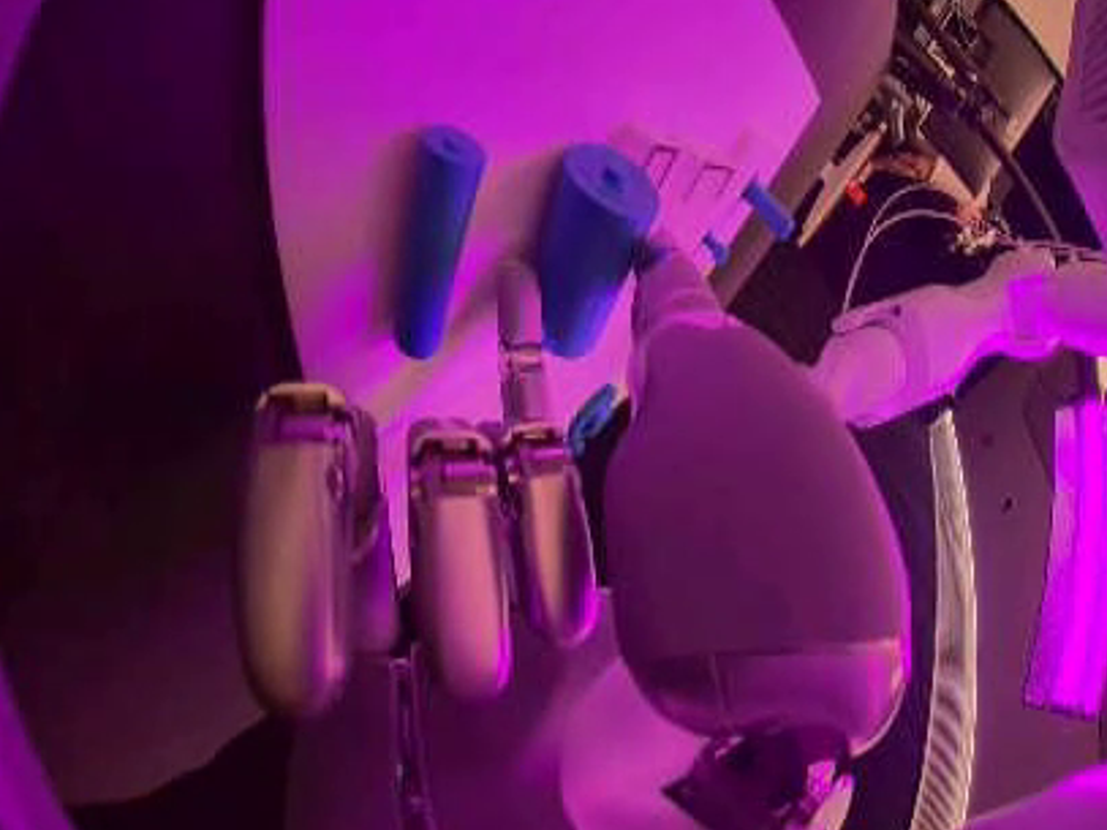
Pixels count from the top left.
true length of the smooth blue cylinder at (450, 164) ... 2 inches.
